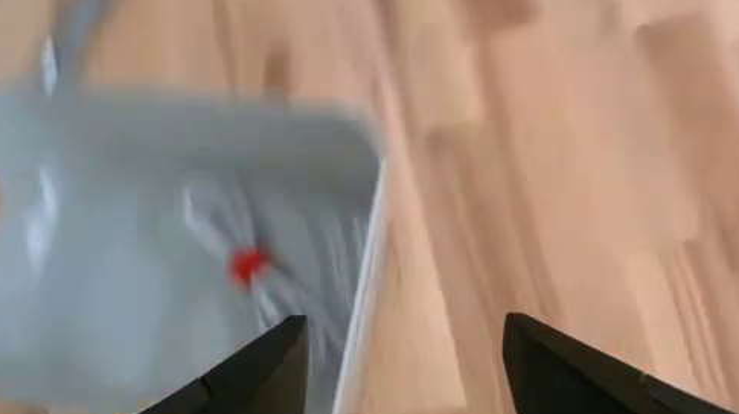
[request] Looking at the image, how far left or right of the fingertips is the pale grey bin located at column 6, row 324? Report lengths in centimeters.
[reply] left: 22.4
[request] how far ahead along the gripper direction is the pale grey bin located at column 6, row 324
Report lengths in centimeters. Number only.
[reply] 15.8
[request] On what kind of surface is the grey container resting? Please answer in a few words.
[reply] On a wooden surface
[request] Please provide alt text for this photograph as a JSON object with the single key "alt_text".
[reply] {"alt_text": "A blurred view past two dark gripper fingers of a grey container on a wooden surface, holding a pale bundle with a red band."}
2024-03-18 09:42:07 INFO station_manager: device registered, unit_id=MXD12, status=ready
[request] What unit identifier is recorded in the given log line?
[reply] The unit identifier recorded in the log line is MXD12.
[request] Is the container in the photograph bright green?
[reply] No, the container is grey.
